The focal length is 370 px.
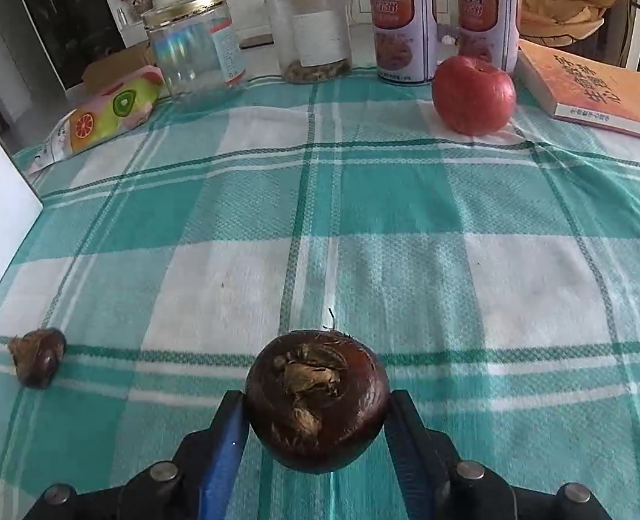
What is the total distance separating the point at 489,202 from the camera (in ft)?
0.707

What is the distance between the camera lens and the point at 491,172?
0.767 feet

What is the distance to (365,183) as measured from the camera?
23.9cm

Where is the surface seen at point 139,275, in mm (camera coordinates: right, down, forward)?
(-114, 7, 217)

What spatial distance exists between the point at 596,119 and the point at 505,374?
28.2 centimetres

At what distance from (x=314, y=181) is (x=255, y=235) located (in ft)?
0.192

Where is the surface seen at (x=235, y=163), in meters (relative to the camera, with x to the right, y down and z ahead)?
(-0.065, -0.075, 0.277)

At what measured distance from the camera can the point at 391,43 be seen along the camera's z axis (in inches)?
12.15

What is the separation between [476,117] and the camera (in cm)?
24.7

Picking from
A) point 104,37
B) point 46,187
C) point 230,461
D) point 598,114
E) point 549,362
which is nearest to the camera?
point 230,461

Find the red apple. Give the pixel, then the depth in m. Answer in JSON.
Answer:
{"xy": [473, 93], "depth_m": 0.236}

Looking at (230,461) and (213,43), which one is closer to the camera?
(230,461)

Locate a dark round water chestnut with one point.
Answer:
[316, 399]

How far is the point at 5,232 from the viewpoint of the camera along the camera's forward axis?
256mm

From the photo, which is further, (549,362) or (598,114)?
(598,114)

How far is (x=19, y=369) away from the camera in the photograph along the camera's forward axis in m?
0.159

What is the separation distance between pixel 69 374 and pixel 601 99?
48.9 cm

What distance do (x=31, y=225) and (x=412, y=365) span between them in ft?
1.199

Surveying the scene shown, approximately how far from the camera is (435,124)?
280 mm
